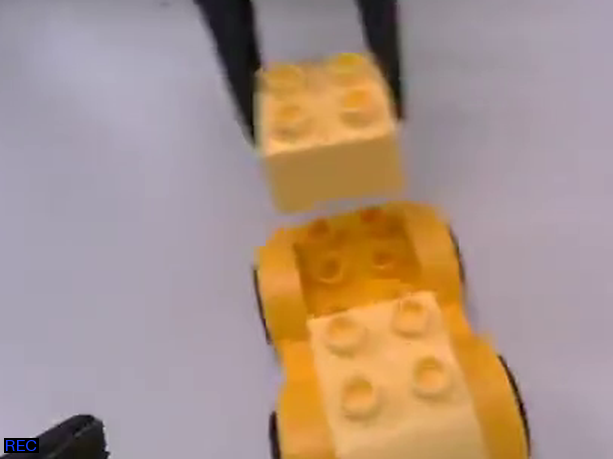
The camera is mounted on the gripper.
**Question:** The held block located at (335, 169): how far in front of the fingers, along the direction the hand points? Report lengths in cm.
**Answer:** 6.1

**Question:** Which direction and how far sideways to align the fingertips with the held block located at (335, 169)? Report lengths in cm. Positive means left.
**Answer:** 1.3

